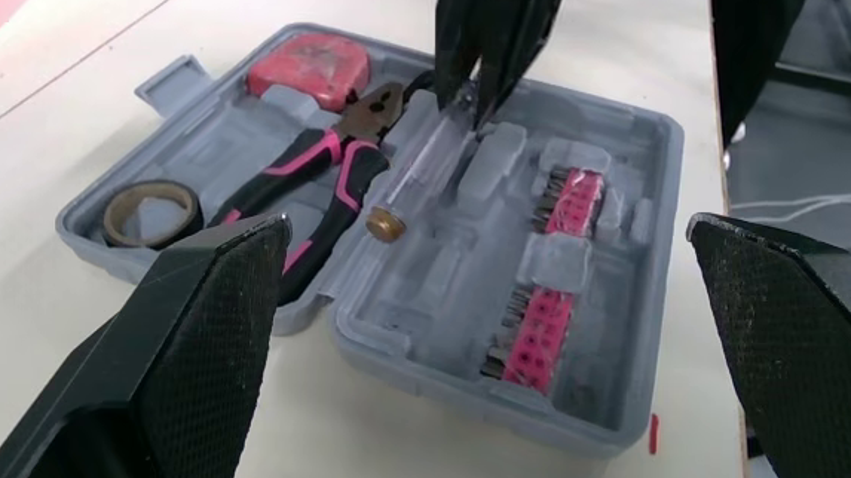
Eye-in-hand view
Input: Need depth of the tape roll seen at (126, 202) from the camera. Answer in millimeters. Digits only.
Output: 262
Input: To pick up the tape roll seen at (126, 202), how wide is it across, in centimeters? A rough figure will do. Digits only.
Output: 4
